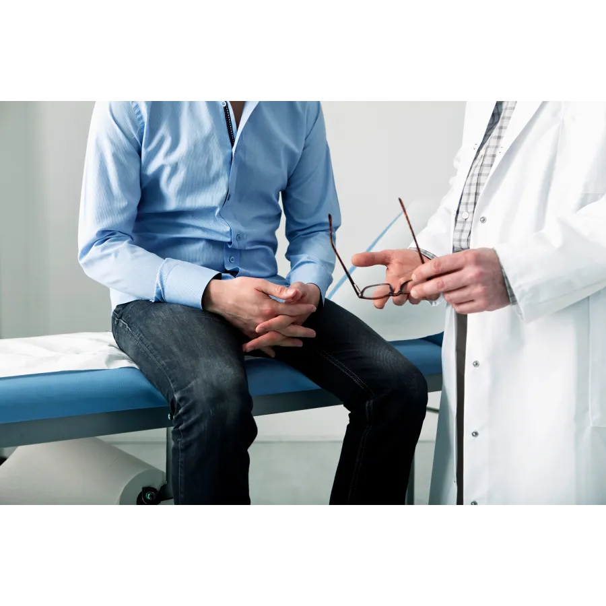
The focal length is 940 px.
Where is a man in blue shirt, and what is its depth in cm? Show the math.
Location: (233, 289)
Opposite edges: (129, 101), (351, 501)
Size in the image = √((351 − 129)² + (501 − 101)²) = 457 px
True size ≈ 92.1 cm
Depth = focal length × true size / size in the image = 940 × 92.1 / 457 = 189.4 cm
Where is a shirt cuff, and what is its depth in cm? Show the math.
Location: (183, 283)
Opposite edges: (156, 285), (220, 275)
Size in the image = √((220 − 156)² + (285 − 275)²) = 65 px
True size ≈ 12.7 cm
Depth = focal length × true size / size in the image = 940 × 12.7 / 65 = 183.7 cm
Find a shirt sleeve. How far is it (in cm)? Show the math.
Location: (120, 216)
Opposite edges: (96, 103), (151, 299)
Size in the image = √((151 − 96)² + (299 − 103)²) = 204 px
True size ≈ 40.5 cm
Depth = focal length × true size / size in the image = 940 × 40.5 / 204 = 186.6 cm
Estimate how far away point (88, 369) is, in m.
1.869
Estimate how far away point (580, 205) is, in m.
1.756
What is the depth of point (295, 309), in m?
1.864
